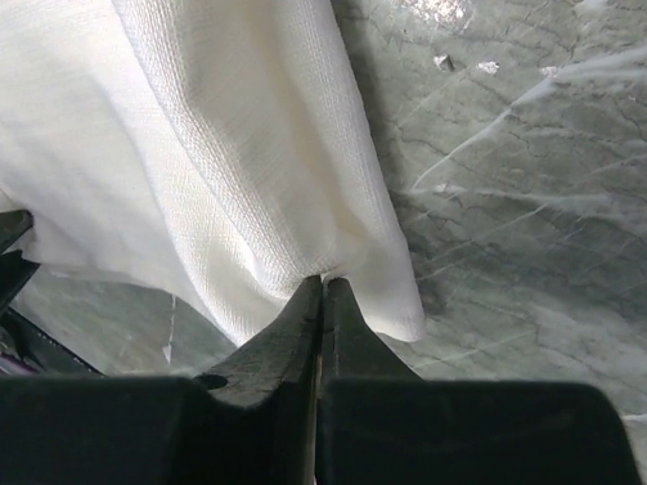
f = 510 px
Q: Check the photo: how much farther is the spot at [382, 95] than the spot at [636, 73]?
A: by 3.2 cm
Q: Find the depth of the spot at [58, 59].
A: The depth is 18.6 cm.
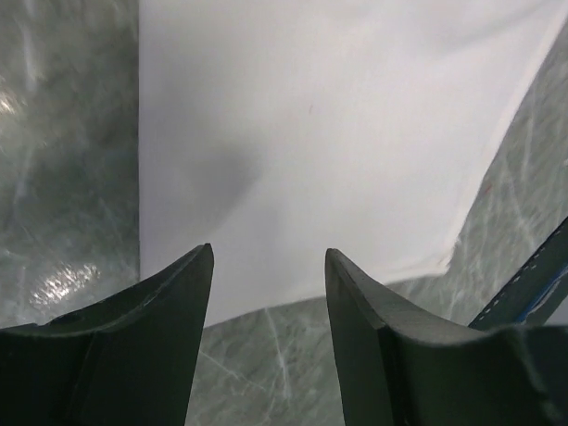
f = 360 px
Q: Check the photo: how much farther is the spot at [473, 205] than the spot at [289, 8]?
A: by 13.0 cm
Q: Find the depth of the spot at [281, 244].
A: The depth is 22.5 cm.
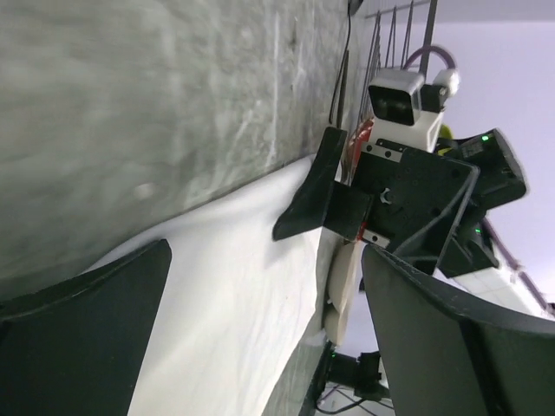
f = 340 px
Q: Check the photo: how much farther is the spot at [336, 400] than the spot at [197, 397]?
A: by 54.0 cm
Q: Find the depth of the spot at [180, 347].
A: The depth is 18.1 cm.
